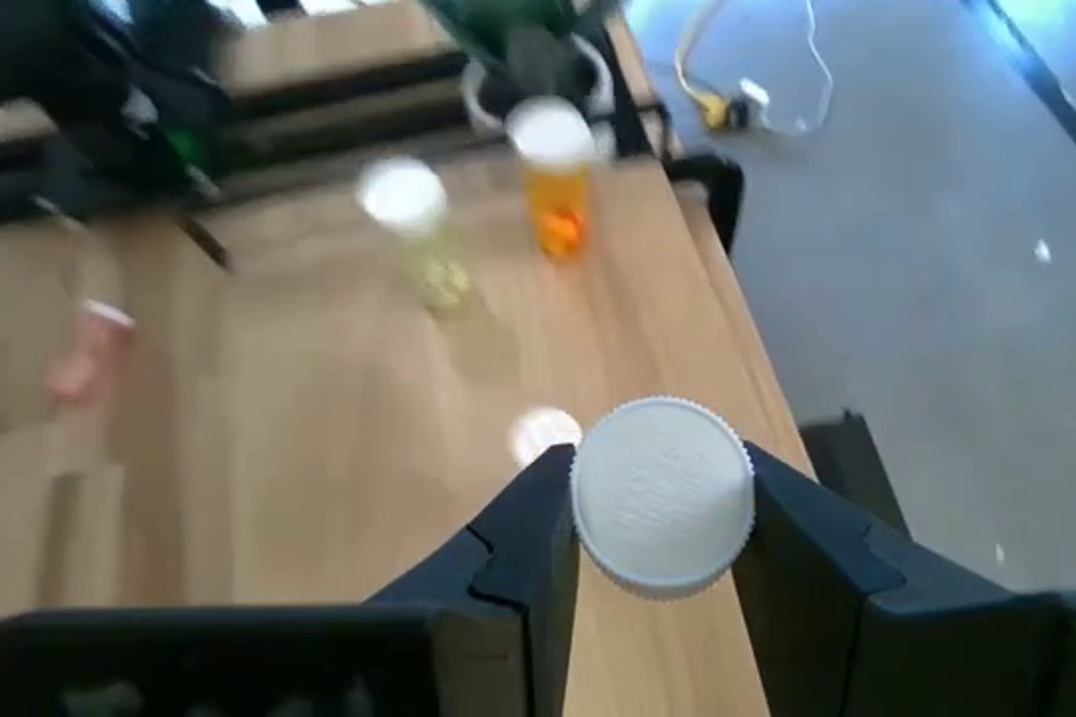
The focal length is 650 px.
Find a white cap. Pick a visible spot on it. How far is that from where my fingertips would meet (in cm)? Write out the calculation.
Where the fingertips would meet: at (655, 471), depth ≈ 10.9 cm
White cap: at (662, 494), depth ≈ 9.0 cm
Forward = object depth - fingertip depth = 9.0 - 10.9 = -1.9 cm
Right of the fingertips ≈ -0.1 cm
Down from the fingertips ≈ 0.0 cm
Straight-line distance = √(forward² + right² + down²) = √((-1.9)² + (-0.1)² + 0.0²) = 1.9 cm
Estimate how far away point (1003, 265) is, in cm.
144.4
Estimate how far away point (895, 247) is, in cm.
147.7
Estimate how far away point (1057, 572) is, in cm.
114.8
